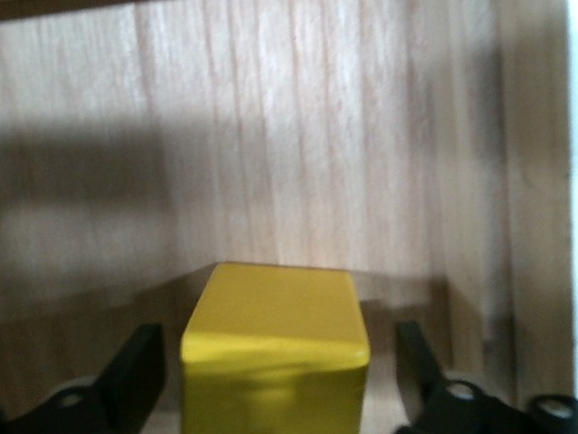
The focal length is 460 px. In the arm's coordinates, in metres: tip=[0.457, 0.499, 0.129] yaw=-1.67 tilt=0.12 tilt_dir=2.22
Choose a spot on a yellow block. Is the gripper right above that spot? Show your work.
Yellow block: pixel (273, 363)
Where the gripper would land: (278, 335)
Error right in the image ≈ 0.005 m
Error up in the image ≈ 0.019 m, after correcting for the viewing angle (in raw pixels, the point is below the landing spot)
Image right, in the arm's axes = (cos(yaw), sin(yaw)) = (cos(-1.67), sin(-1.67)) = (-0.099, -0.995)
Image up, in the arm's axes = (-sin(yaw), cos(yaw)) = (0.995, -0.099)
Move = error right × image right + error up × image up = 0.005 × (-0.099, -0.995) + 0.019 × (0.995, -0.099) = (0.018, -0.007) m
Goal = tip + move = (0.457, 0.499) + (0.018, -0.007) = (0.475, 0.492) m
Length of the move = √(0.018² + (-0.007)²) = 0.019 m
Lined up (within 0.02 m)? 0.019 < 0.02, so yes
